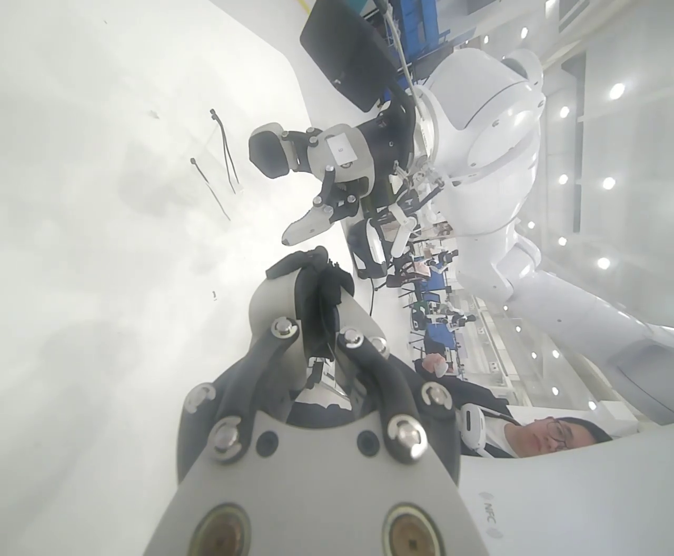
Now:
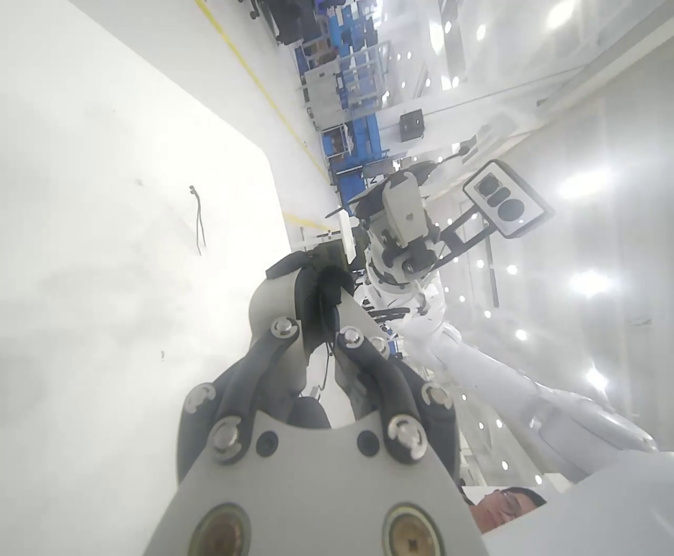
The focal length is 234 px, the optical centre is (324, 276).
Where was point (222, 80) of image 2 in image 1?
out of view
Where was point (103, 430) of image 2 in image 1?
[175, 355]
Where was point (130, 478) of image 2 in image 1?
hidden
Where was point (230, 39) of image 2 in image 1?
out of view
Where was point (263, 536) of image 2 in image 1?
on the gripper
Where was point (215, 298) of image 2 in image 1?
[254, 237]
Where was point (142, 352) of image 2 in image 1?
[194, 290]
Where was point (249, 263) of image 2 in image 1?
[285, 199]
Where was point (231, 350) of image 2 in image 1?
hidden
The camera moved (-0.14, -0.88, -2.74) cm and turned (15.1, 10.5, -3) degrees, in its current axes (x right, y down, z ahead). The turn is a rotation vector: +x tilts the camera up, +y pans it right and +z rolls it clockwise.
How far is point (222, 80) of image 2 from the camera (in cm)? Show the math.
In image 1: out of view, so can't triangulate
Estimated depth ≈ 186.7 cm
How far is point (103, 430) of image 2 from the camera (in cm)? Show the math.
In image 1: (175, 355)
Lens distortion: small
With the camera's turn undone = (175, 355) rotated by (-15.1, -10.5, 3) degrees = (68, 442)
Disparity in x = 68 - 103 = -35 px
Pixels from centre = 68 - 324 = -256 px
Depth = (focal length · move right - pixels from centre · move ahead) / disparity = (234 · (-0.14) - (-256) · (-2.74)) / (-35) = (-32.76 - 701.44) / (-35) = -734.2 / (-35) = 21.0 cm
